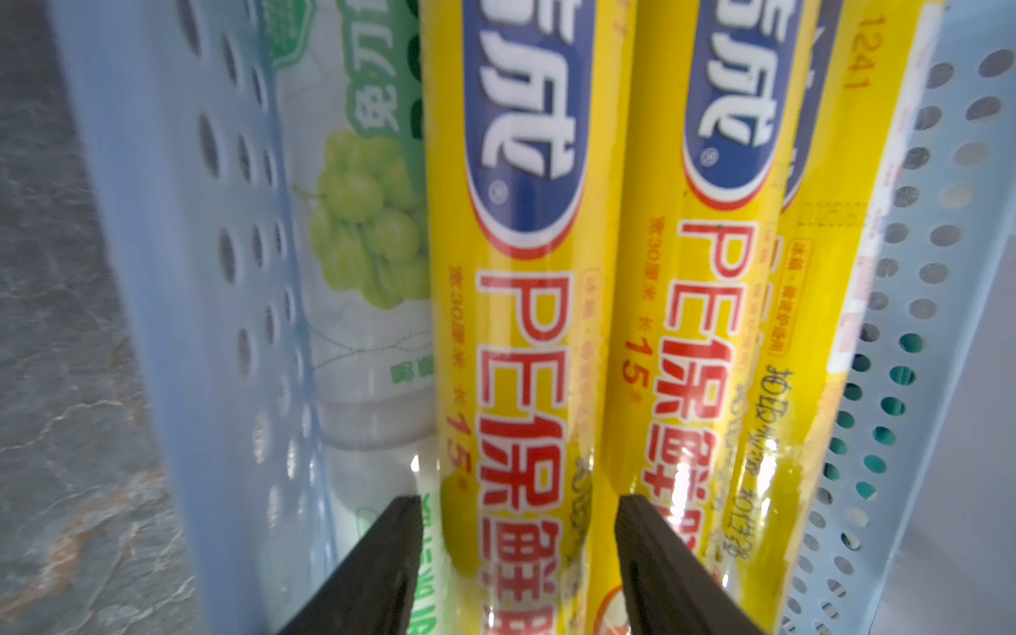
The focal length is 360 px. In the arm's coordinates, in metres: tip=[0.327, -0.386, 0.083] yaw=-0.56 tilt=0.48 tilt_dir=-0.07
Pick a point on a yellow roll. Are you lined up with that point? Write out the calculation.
Yellow roll: pixel (522, 329)
Going straight down, the gripper lands at: (510, 514)
Offset right in the image ≈ -0.007 m (as if seen from straight overhead; perspective puts the point's pixel right of the landing spot)
Offset up in the image ≈ 0.055 m
Image right, in the arm's axes = (cos(yaw), sin(yaw)) = (cos(-0.56), sin(-0.56)) = (0.847, -0.531)
Image up, in the arm's axes = (-sin(yaw), cos(yaw)) = (0.531, 0.847)
Move = offset right × image right + offset up × image up = -0.007 × (0.847, -0.531) + 0.055 × (0.531, 0.847) = (0.023, 0.050) m
Target = tip + move = (0.327, -0.386) + (0.023, 0.050) = (0.350, -0.336) m
Distance to move = √(0.023² + 0.050²) = 0.055 m
Lined up (within 0.02 m)? 0.055 ≥ 0.02, so no
